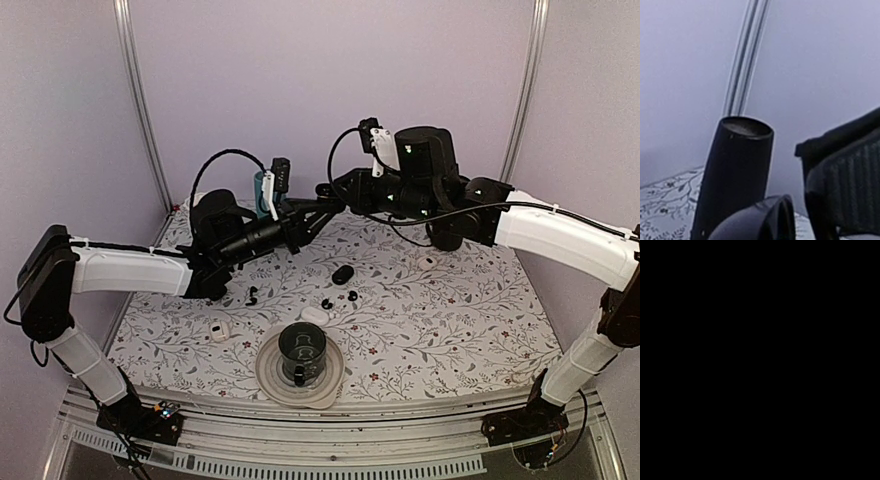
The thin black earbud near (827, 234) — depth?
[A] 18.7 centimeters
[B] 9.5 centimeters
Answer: B
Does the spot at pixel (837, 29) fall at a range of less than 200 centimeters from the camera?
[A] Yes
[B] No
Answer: A
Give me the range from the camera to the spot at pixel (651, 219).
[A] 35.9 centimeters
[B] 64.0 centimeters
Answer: B
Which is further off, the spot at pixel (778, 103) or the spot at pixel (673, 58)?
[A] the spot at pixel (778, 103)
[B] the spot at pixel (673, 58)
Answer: A
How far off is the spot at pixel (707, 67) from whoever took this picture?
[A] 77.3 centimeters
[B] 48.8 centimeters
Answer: A
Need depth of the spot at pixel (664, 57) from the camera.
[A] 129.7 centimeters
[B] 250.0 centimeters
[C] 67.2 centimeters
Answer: C
